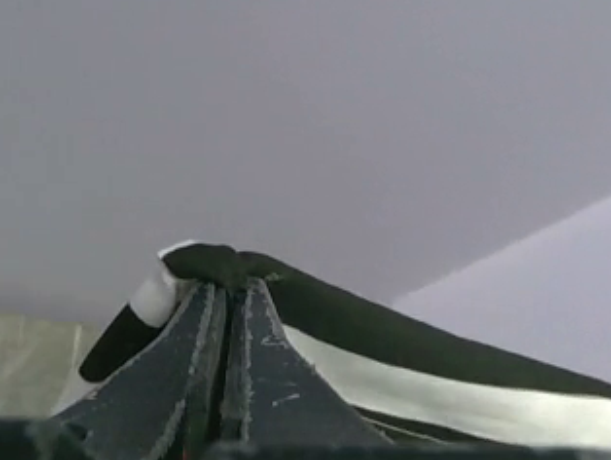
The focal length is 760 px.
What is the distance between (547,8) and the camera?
547 millimetres

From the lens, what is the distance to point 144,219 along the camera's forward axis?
25.35 inches

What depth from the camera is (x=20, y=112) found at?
48.7cm

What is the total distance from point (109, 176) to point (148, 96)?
95 millimetres

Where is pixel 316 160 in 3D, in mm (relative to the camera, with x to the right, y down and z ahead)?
(8, -58, 636)

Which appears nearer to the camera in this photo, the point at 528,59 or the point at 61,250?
the point at 528,59

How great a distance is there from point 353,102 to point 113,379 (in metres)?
0.504

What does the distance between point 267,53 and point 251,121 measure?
0.072 meters

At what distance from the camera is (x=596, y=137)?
737mm

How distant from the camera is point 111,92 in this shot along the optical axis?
0.494 metres

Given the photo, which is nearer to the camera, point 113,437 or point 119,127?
point 113,437

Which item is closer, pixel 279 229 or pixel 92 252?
pixel 92 252

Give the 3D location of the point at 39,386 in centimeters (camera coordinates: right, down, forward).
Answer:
(-25.3, 14.9, 71.6)

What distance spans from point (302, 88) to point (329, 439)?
48.9cm

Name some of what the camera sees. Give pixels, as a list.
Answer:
- black-and-white cloth [503,392]

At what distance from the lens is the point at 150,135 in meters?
0.546

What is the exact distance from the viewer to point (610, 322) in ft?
2.737

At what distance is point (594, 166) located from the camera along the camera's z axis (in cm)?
79.2
